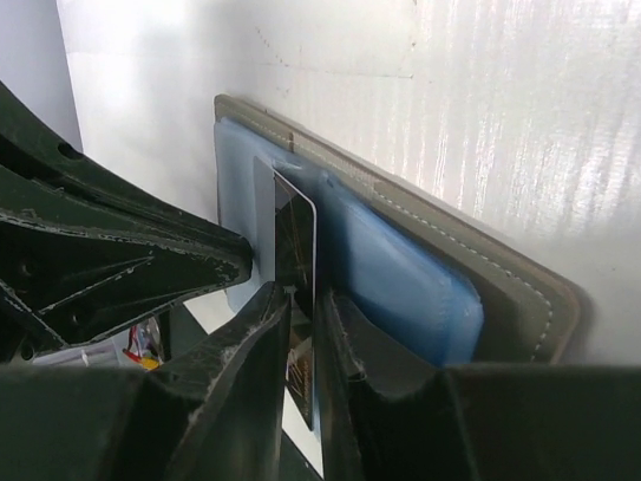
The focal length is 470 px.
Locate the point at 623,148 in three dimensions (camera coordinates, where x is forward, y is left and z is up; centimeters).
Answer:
(8.3, -5.4, 1.7)

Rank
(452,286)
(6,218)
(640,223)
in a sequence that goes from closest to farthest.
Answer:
(640,223), (452,286), (6,218)

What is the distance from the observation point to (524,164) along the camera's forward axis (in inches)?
3.85

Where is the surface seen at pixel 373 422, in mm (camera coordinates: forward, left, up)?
(44, -5, -18)

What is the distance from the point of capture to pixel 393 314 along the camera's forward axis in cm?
12.0

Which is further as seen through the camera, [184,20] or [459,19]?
[184,20]

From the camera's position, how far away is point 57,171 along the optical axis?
0.166m

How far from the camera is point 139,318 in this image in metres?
0.189

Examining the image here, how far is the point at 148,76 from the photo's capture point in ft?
0.909

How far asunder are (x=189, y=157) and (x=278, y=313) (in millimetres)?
165

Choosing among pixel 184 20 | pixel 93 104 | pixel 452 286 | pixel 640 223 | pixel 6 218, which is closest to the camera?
pixel 640 223

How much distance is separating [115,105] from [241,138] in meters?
0.240

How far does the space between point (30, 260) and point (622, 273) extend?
184mm

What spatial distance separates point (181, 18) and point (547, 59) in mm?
185

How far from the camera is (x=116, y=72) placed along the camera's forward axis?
1.109 feet

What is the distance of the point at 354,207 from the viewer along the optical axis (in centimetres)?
13.0

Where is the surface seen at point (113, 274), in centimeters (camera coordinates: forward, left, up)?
(17.9, 8.2, -1.4)

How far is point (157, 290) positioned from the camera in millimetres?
189

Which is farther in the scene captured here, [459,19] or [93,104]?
[93,104]

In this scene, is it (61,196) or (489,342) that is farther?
(61,196)

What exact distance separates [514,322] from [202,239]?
120mm

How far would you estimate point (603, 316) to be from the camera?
9.2 centimetres
